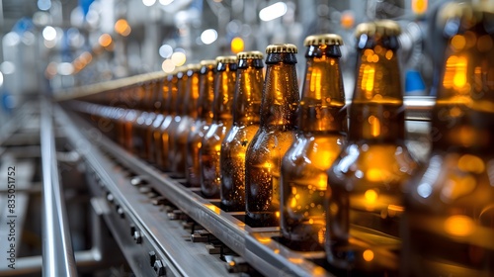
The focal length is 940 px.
The distance from the camera to the bottle neck at pixel (377, 97) comes out to 0.678 meters.
The distance from the camera to the beer bottle at pixel (370, 162) is 0.673 meters.
The distance from the camera to the bottle shoulder at pixel (372, 166) comes out to 0.670 meters.
Checking pixel (426, 211) against pixel (283, 116), the one with less depth is pixel (426, 211).
The gold bottle cap at pixel (378, 28) is at a depth of 0.663 meters.
Taking depth into account, the gold bottle cap at pixel (378, 28) and the bottle shoulder at pixel (372, 166) are 0.098 meters apart.
In the real scene, the beer bottle at pixel (370, 162) and the bottle neck at pixel (377, 97) are separated by 0.047 meters, point to point.
Measured point to point, pixel (449, 87) and pixel (426, 211) are 0.079 meters apart.
